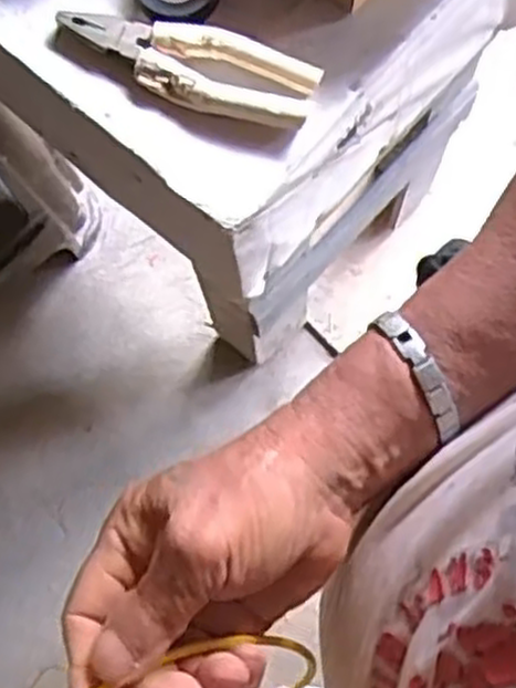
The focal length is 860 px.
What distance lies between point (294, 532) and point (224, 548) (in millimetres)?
28

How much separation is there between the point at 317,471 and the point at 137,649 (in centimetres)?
8.6

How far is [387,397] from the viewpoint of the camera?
1.043ft

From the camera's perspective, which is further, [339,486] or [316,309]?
[316,309]

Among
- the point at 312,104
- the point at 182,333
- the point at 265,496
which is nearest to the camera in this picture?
the point at 265,496

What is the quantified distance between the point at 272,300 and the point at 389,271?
39.3 centimetres

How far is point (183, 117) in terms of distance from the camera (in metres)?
0.636

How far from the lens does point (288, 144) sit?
2.054 ft

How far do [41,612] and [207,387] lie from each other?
404 mm

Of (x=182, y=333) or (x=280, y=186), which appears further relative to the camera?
(x=182, y=333)

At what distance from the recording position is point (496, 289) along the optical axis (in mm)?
317

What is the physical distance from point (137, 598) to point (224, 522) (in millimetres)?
42

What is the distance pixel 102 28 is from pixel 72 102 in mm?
61

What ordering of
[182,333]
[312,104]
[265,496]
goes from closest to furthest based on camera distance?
[265,496], [312,104], [182,333]

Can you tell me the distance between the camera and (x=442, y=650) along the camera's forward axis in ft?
0.885

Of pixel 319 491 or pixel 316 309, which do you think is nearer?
pixel 319 491

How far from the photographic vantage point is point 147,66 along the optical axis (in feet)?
2.083

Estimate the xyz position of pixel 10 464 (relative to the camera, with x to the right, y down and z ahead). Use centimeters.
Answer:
(-37.9, 18.3, 131.9)

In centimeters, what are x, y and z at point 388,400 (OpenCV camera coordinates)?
(4.8, 2.1, 31.8)

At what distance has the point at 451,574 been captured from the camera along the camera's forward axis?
0.278 m

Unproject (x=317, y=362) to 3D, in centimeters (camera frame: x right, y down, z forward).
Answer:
(9.1, 2.8, 131.1)

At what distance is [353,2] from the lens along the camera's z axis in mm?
636

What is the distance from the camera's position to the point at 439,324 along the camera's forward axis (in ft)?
1.049
